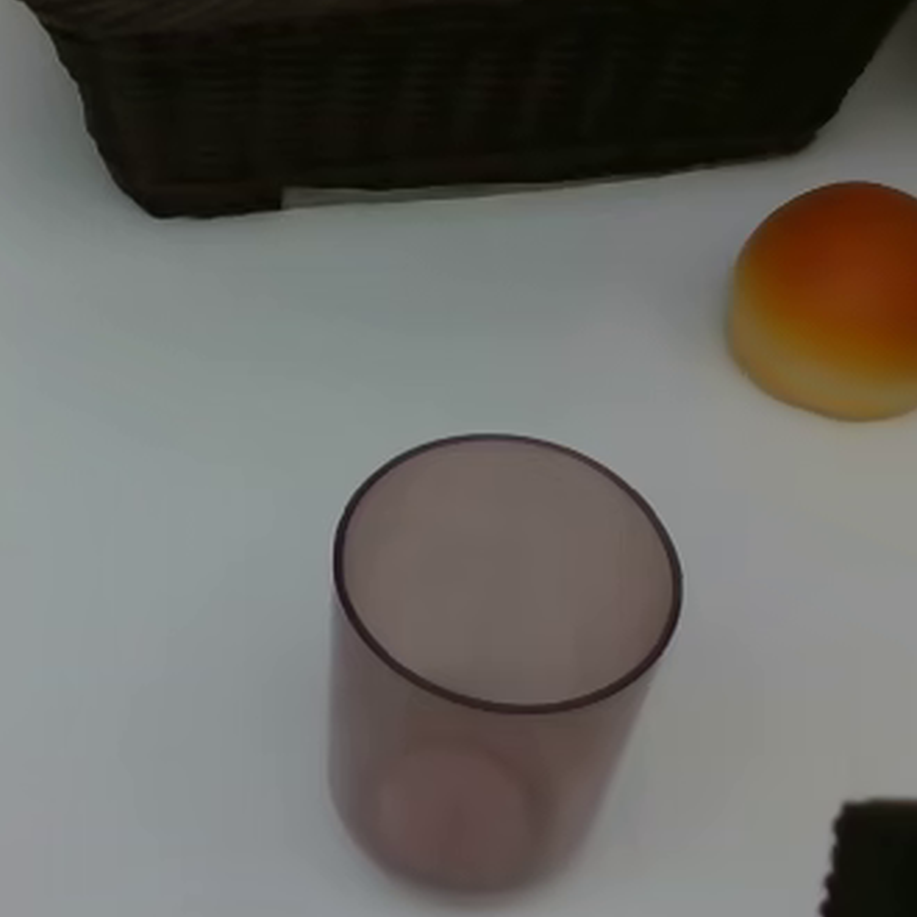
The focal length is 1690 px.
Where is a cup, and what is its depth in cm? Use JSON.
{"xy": [504, 654], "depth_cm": 39.4}
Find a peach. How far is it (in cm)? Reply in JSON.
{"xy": [851, 298], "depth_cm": 45.7}
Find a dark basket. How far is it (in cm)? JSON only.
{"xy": [490, 73], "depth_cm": 49.4}
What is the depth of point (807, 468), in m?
0.473
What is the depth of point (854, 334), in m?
0.460
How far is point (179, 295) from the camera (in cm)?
51.7
